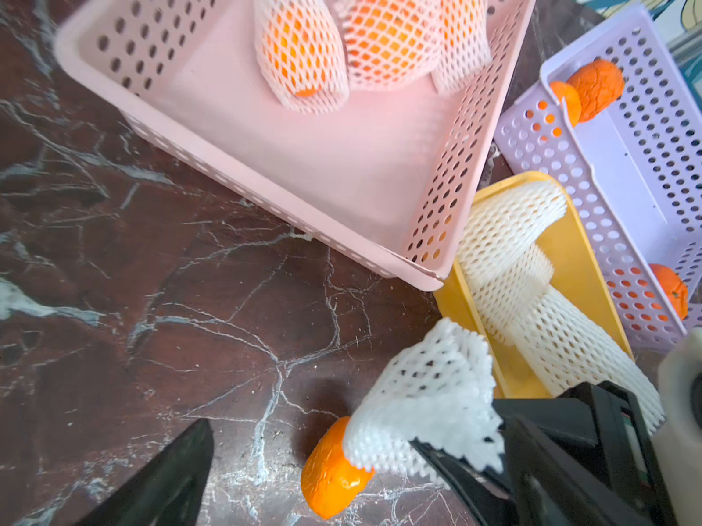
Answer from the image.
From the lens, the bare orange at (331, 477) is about 18.9 centimeters away.
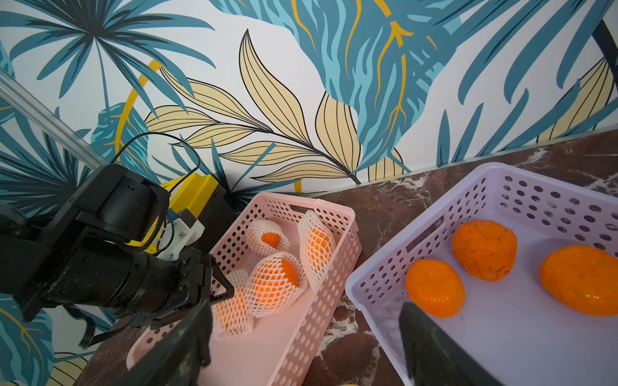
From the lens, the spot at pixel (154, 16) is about 37.8 centimeters away.
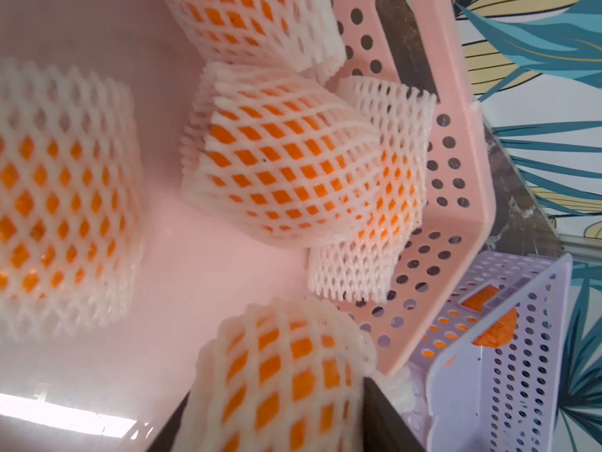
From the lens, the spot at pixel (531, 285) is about 27.2 centimeters away.
